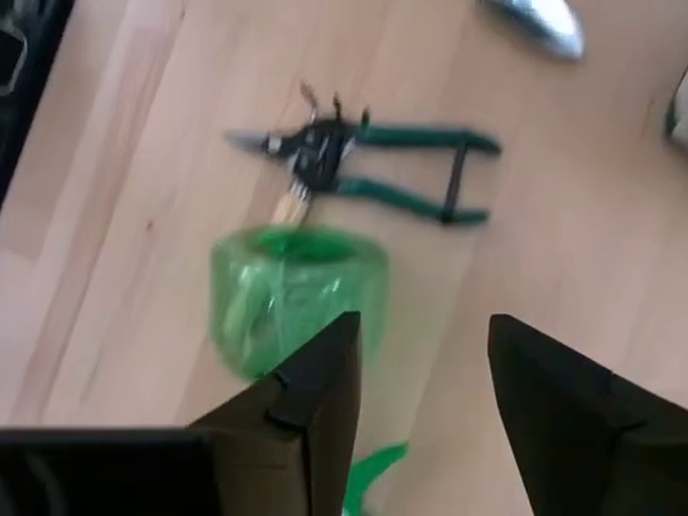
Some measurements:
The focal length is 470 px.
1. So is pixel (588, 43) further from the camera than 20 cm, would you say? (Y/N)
Y
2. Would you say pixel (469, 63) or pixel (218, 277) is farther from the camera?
Comparing how far pixel (469, 63) and pixel (218, 277) are from the camera, the farther is pixel (469, 63).
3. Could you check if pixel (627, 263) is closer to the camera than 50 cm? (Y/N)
Y
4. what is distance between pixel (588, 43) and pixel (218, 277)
distance from pixel (588, 43) to pixel (218, 277) is roughly 23.1 cm
